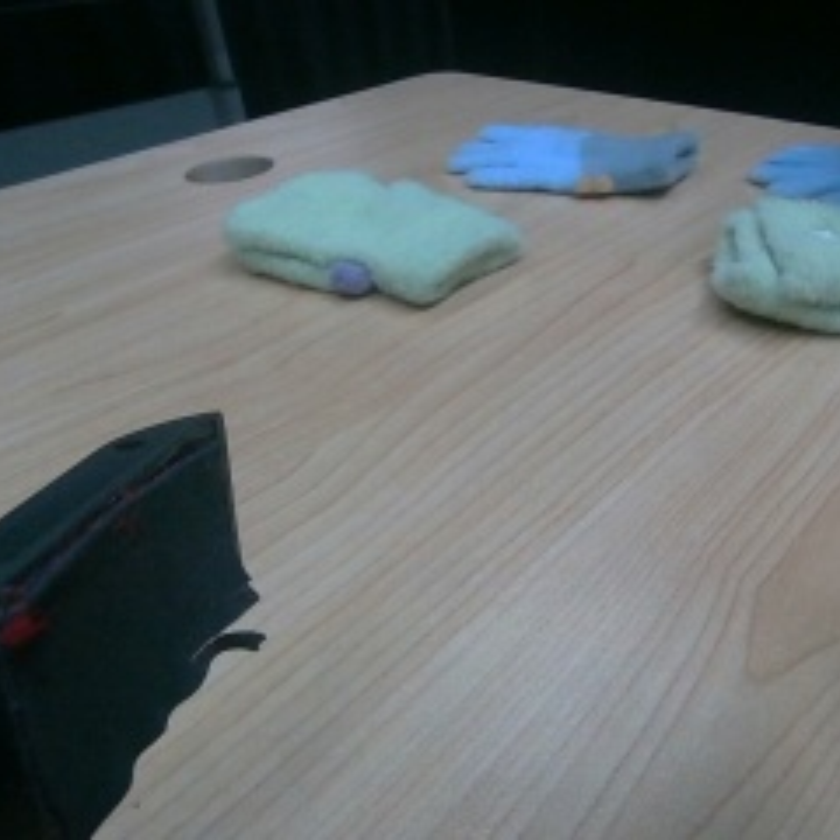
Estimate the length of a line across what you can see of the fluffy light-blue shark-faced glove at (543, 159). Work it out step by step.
Actual size: about 12.7 cm
Endpoints: (453, 157), (691, 164)
Size in the image = sqrt((691 - 453)^2 + (164 - 157)^2) = 238 px
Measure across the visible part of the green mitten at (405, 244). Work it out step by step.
Actual size: about 11.5 cm
Endpoints: (231, 211), (506, 263)
Size in the image = sqrt((506 - 231)^2 + (263 - 211)^2) = 280 px
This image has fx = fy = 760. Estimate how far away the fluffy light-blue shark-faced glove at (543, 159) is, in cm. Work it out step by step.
Depth = focal length * actual size / size in the image = 760 * 12.7 / 238 = 40.6 cm
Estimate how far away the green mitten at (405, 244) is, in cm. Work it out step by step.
Depth = focal length * actual size / size in the image = 760 * 11.5 / 280 = 31.2 cm
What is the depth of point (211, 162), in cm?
44.7
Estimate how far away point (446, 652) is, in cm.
15.7
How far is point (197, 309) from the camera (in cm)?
28.9
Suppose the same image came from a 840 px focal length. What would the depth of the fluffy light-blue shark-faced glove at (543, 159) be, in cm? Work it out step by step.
Depth = focal length * actual size / size in the image = 840 * 12.7 / 238 = 44.8 cm
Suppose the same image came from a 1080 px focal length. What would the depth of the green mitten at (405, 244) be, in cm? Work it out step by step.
Depth = focal length * actual size / size in the image = 1080 * 11.5 / 280 = 44.4 cm
